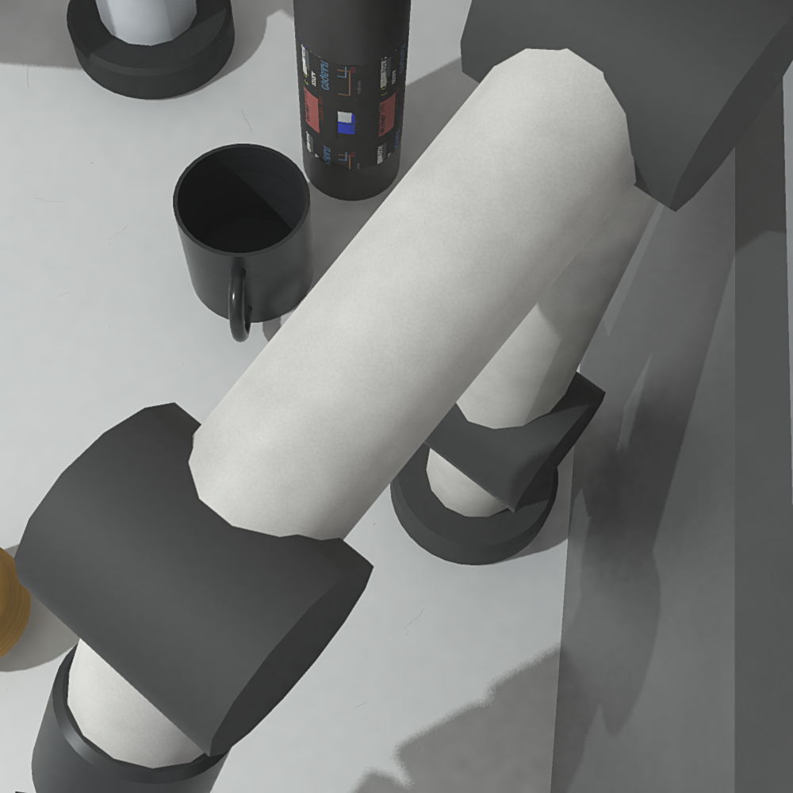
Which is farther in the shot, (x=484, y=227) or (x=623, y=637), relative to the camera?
(x=623, y=637)

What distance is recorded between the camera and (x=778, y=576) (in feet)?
1.182

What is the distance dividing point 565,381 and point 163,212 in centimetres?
40.5

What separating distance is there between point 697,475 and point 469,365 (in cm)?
12.0

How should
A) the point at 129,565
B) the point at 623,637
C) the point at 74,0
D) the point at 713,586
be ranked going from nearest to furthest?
the point at 129,565 < the point at 713,586 < the point at 623,637 < the point at 74,0

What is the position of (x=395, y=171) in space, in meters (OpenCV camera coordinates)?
(-0.001, -0.173, 0.832)

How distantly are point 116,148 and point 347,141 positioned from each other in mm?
200

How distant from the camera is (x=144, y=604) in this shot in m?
0.339

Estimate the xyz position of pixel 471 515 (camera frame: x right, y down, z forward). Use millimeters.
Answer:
(48, 76, 689)

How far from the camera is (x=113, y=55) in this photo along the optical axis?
83.7 cm

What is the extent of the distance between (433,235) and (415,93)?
0.564m

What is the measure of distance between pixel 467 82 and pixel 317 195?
166mm

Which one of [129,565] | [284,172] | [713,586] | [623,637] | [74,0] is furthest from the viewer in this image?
[74,0]

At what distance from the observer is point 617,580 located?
547 millimetres

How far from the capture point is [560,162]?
348 mm

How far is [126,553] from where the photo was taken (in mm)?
342

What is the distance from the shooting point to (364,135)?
2.496 ft

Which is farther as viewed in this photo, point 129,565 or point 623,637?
point 623,637

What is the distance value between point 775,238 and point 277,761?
0.431 m

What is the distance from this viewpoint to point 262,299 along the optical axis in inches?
29.73

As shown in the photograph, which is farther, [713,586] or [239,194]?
[239,194]

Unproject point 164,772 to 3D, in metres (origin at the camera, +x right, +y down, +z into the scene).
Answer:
(-0.085, 0.138, 0.394)

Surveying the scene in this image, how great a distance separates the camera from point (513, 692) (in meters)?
0.680
